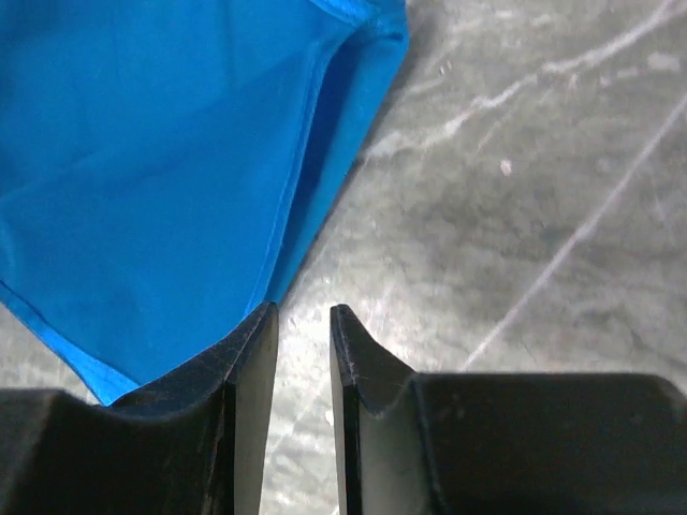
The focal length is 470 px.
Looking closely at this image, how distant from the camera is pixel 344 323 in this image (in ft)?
0.39

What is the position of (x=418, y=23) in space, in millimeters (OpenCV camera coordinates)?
(28, -88, 174)

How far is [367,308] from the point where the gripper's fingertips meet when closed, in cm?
5.5

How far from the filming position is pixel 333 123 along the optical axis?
0.19 metres

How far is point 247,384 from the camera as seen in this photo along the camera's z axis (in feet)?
0.31

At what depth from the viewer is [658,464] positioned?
31 millimetres

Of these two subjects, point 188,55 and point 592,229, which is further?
point 188,55

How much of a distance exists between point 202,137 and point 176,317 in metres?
0.09

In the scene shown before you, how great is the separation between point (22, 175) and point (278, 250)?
18.4 cm

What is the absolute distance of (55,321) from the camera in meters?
0.26

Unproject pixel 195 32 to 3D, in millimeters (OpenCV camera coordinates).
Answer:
(-67, -102, 207)

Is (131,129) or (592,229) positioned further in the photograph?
(131,129)

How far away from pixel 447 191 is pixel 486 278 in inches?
1.42

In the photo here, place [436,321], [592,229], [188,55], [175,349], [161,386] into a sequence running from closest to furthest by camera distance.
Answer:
[161,386] < [592,229] < [436,321] < [188,55] < [175,349]

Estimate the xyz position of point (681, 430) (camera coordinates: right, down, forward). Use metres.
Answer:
(0.023, 0.012, 0.032)

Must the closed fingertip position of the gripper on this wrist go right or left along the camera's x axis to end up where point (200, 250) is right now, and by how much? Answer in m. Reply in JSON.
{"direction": "left", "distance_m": 0.058}

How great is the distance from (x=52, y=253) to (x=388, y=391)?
0.837 ft

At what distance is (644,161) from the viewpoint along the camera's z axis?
154 mm

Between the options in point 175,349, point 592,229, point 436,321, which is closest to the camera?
point 592,229

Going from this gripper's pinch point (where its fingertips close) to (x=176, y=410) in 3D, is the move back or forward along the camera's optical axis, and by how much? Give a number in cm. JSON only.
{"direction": "back", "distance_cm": 8.6}

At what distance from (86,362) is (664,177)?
28.0 cm

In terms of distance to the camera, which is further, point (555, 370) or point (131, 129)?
point (131, 129)

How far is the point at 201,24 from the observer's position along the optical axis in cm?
20.6

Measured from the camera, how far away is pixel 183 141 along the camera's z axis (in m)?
0.22

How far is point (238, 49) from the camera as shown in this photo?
201 millimetres

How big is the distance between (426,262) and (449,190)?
0.096 feet

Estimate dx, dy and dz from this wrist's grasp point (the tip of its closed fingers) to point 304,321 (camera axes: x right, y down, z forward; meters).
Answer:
(-0.005, 0.011, 0.063)
